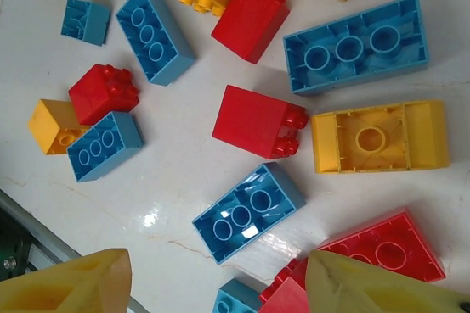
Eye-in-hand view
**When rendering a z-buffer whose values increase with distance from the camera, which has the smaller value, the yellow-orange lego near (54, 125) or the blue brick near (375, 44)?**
the blue brick

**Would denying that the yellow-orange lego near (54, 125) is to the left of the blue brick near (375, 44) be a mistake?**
yes

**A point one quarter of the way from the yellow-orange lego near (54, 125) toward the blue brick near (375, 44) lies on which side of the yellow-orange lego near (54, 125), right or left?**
right

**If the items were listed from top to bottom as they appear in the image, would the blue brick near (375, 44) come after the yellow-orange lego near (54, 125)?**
no

